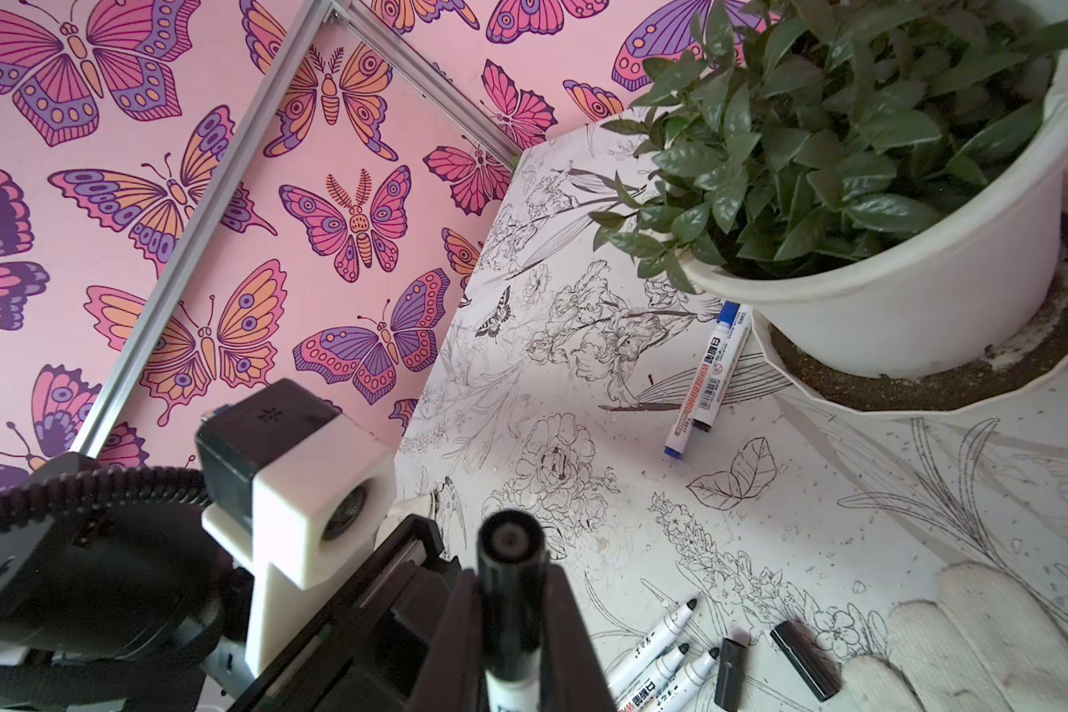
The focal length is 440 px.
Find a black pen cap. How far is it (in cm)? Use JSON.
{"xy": [512, 558], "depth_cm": 7.7}
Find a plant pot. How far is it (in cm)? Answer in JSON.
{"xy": [908, 313], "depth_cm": 19.9}
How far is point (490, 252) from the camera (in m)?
0.749
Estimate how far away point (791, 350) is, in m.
0.310
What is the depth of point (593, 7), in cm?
50.5
